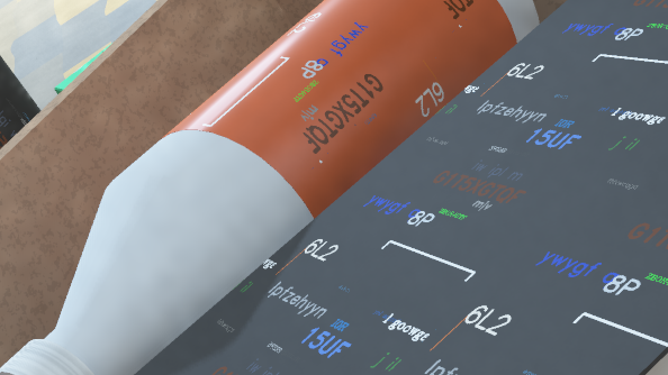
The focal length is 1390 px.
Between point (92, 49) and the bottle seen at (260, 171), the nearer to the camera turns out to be the bottle seen at (260, 171).
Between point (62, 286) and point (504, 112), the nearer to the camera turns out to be point (504, 112).
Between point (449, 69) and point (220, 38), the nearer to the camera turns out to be point (449, 69).
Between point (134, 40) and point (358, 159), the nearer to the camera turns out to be point (358, 159).
